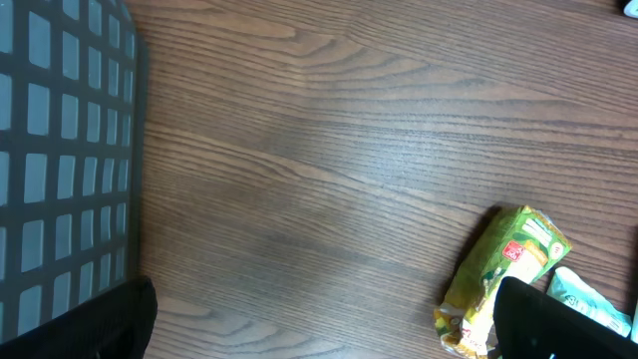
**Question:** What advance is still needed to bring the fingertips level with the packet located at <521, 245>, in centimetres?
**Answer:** Approx. 14.3 cm

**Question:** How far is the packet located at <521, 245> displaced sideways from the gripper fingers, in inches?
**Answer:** Right by 6.5 in

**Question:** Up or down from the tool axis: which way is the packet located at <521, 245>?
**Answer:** Down

